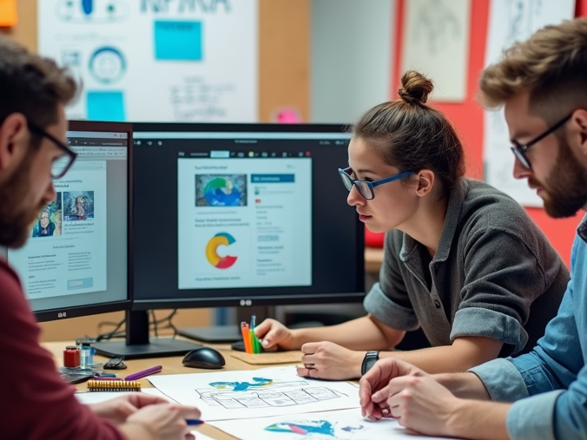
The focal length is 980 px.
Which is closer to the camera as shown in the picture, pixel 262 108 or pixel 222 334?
pixel 222 334

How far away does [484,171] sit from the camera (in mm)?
3541

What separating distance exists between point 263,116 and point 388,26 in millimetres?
857

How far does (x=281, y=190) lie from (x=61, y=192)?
1.69 feet

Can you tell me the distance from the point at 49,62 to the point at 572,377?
100 centimetres

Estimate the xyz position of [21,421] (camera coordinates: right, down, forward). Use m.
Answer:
(-0.32, 0.23, 1.15)

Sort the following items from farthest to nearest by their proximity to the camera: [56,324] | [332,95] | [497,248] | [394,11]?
[332,95]
[394,11]
[56,324]
[497,248]

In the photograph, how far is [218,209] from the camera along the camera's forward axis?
88.0 inches

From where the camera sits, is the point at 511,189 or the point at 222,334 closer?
the point at 222,334

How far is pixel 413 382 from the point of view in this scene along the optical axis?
1506 millimetres

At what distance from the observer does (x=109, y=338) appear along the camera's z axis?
7.75 ft

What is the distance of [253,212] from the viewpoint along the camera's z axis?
226 cm

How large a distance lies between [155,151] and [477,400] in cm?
100

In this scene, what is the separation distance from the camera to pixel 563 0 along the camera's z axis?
313cm

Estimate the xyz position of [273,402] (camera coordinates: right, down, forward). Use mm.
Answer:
(-34, 321, 1730)

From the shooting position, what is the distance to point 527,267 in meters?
1.92

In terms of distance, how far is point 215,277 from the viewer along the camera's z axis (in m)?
2.25

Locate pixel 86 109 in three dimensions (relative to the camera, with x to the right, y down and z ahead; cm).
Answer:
(-74, -40, 355)

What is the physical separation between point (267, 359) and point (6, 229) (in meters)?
0.91

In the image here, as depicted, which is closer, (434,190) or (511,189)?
(434,190)

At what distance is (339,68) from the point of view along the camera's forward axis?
4825 mm

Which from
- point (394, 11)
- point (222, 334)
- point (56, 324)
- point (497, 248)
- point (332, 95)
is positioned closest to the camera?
point (497, 248)

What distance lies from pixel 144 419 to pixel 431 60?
276cm
